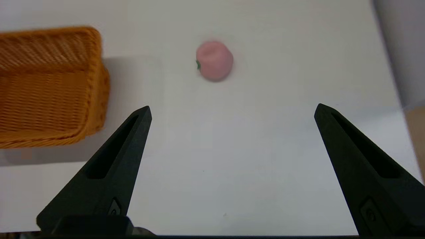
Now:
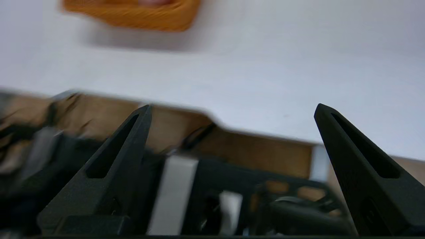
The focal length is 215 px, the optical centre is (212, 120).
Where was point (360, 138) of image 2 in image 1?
on the gripper
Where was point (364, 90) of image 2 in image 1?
[301, 171]
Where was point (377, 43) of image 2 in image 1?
[303, 116]
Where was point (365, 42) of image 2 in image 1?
[293, 116]
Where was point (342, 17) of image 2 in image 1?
[267, 88]
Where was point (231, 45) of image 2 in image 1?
[162, 136]
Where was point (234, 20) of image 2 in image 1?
[158, 102]
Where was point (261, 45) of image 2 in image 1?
[194, 131]
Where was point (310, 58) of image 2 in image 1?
[246, 141]
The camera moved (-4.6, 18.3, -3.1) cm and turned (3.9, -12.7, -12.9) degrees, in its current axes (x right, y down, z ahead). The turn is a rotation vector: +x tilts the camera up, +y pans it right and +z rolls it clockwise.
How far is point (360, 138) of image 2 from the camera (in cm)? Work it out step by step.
Match in image 1: it moves with the camera, so can't triangulate
Depth by eye ≈ 9.6 cm
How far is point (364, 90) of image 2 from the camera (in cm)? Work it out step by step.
Match in image 1: (301, 171)
Lens distortion: small
Without the rotation = (301, 171) rotated by (-3.9, 12.7, 12.9) degrees = (348, 222)
Parallax in y = 222 − 90 = 132 px
Pixels from centre = 222 − 120 = 102 px
Depth = (focal length × move down − pixels from centre × move ahead) ÷ parallax = (215 × 18.3 − 102 × (-3.1)) ÷ 132 = (3934.5 − (-316.2)) ÷ 132 = 4250.7 ÷ 132 = 32.2 cm
